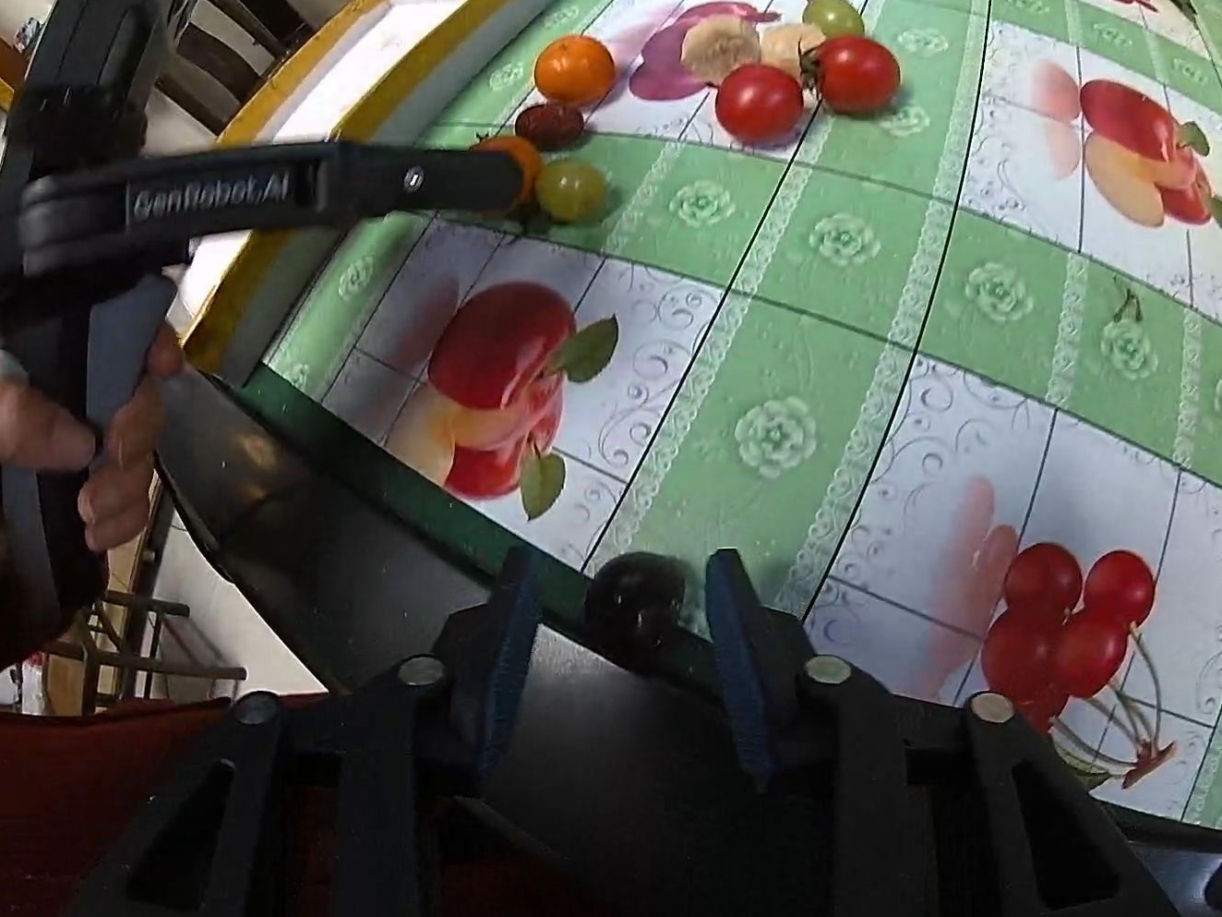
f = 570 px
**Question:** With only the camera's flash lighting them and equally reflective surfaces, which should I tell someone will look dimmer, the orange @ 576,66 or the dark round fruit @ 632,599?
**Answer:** the orange

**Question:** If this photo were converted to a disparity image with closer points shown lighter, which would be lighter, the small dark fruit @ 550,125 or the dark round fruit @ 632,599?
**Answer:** the dark round fruit

